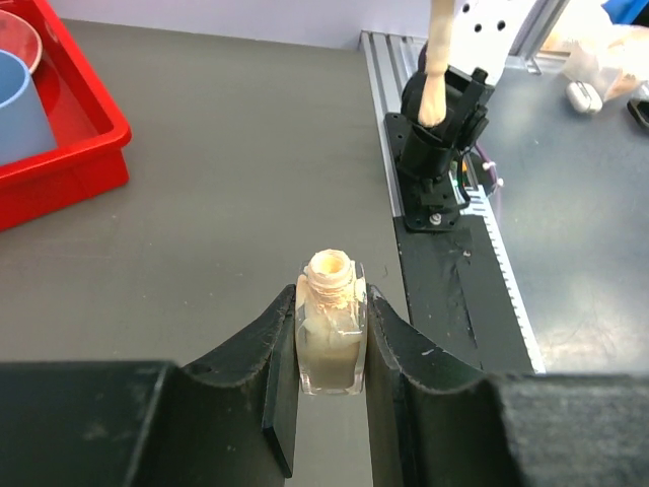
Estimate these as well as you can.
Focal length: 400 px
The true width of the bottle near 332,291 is 2.0 cm.
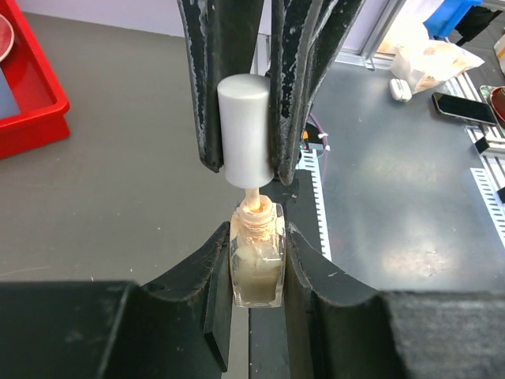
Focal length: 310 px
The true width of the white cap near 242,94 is 1.3 cm.
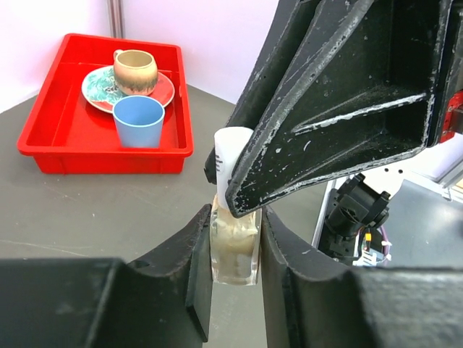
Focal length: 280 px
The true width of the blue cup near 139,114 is 7.8 cm.
